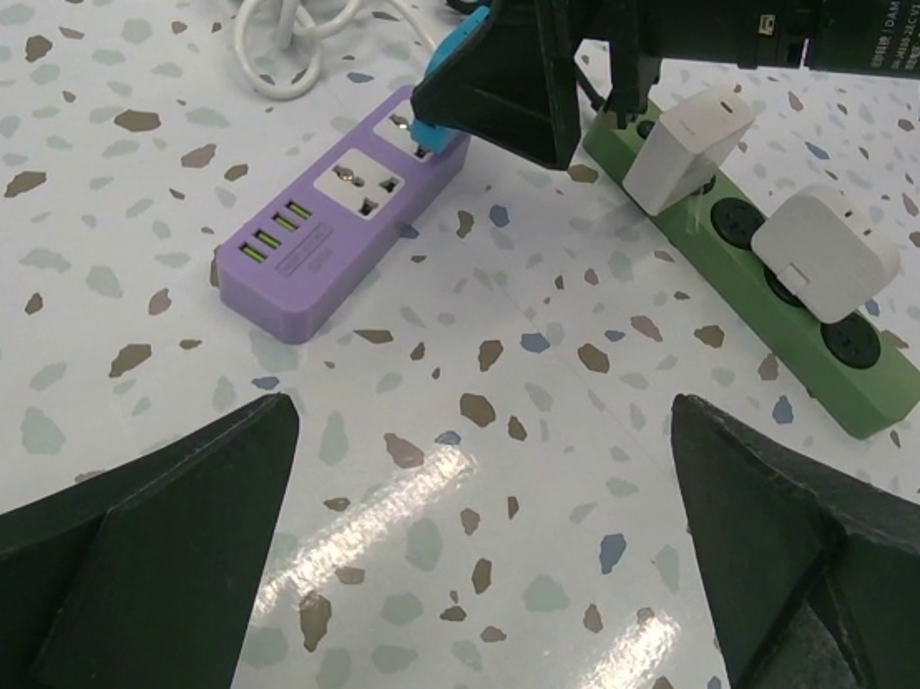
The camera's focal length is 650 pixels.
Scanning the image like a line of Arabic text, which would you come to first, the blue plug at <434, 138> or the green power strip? the green power strip
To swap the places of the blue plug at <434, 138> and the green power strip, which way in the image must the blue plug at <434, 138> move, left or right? right
